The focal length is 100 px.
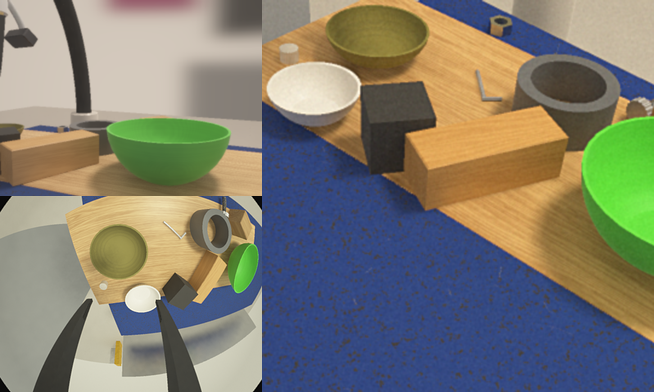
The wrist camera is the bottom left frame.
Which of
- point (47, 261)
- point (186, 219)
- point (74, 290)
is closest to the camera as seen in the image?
point (186, 219)

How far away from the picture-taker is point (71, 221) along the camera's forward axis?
0.144 meters

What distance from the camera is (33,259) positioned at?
239 millimetres

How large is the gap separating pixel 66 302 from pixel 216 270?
2.215 feet

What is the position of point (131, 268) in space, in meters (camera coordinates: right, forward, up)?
(0.002, 0.206, 0.057)

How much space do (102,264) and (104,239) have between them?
0.177 feet

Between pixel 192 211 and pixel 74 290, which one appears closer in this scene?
pixel 192 211

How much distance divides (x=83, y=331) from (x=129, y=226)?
1.955 meters

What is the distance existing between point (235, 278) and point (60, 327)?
0.818 meters

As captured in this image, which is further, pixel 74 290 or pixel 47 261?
pixel 74 290

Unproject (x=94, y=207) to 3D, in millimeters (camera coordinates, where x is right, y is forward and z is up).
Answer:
(-74, 131, 179)

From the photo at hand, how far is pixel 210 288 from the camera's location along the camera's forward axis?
0.196 metres

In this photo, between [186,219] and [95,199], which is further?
[186,219]

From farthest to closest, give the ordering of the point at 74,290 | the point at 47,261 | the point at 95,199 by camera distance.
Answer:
the point at 74,290, the point at 47,261, the point at 95,199

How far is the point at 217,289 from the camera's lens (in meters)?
0.257

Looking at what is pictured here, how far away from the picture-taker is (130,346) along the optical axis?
46.8 centimetres

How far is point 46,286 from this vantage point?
12.97 inches

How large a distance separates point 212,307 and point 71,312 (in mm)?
757

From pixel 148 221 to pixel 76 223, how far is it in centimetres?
15.6

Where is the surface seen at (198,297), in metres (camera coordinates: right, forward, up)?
(0.182, 0.214, -0.008)

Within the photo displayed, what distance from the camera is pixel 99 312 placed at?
127.9 cm

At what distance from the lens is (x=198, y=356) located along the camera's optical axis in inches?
13.48

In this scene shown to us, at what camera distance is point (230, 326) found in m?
0.398
